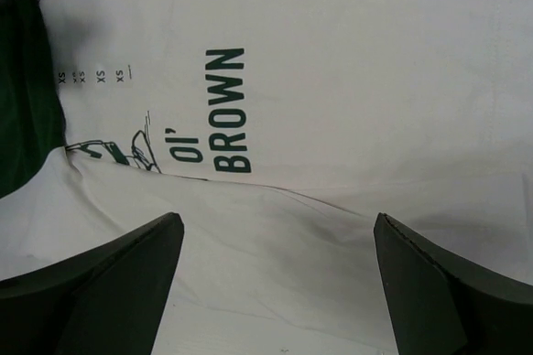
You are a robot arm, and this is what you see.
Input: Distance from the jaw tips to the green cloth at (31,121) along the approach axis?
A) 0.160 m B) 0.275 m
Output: A) 0.160 m
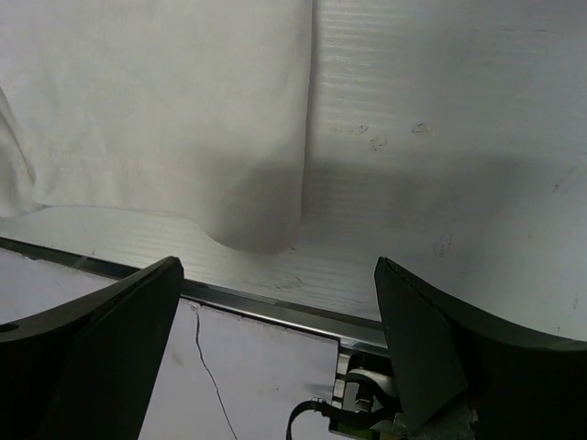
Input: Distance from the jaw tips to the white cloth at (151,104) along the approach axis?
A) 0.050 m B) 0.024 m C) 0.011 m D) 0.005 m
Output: A) 0.050 m
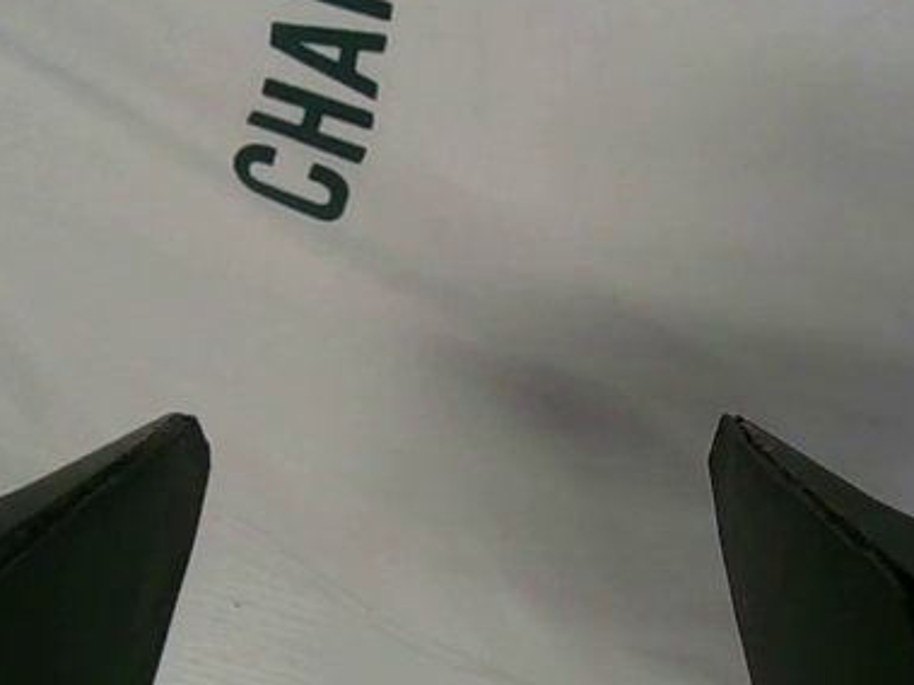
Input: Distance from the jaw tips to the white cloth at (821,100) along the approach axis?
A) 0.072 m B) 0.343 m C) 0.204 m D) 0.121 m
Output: A) 0.072 m
